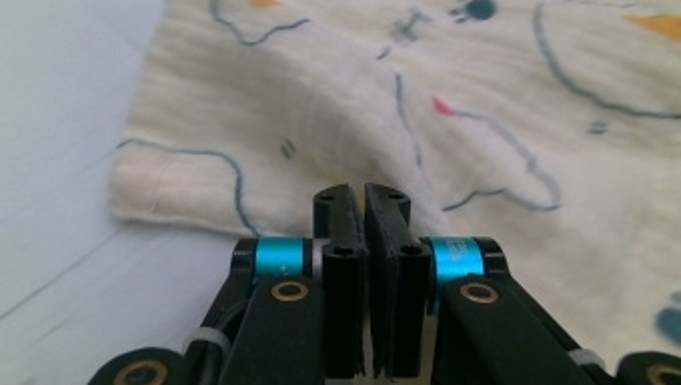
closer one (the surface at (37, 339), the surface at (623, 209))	The surface at (37, 339).
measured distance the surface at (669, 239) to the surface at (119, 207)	15.1 cm.
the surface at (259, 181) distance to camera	10.6 cm.
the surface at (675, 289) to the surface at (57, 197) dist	16.8 cm.
